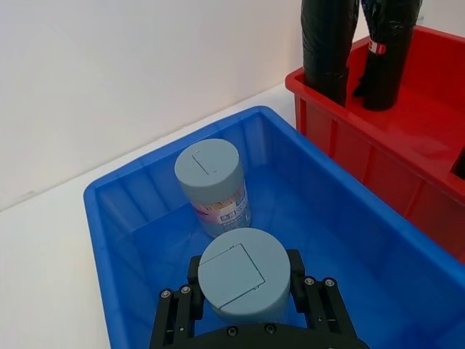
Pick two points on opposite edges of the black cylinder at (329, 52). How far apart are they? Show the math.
Physical size ≈ 3.9 cm
Edge pixels: (304, 52), (349, 52)
Apparent size = 349 − 304 = 45 px
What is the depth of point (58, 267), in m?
0.264
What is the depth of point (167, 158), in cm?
24.2
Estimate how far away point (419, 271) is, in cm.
16.3
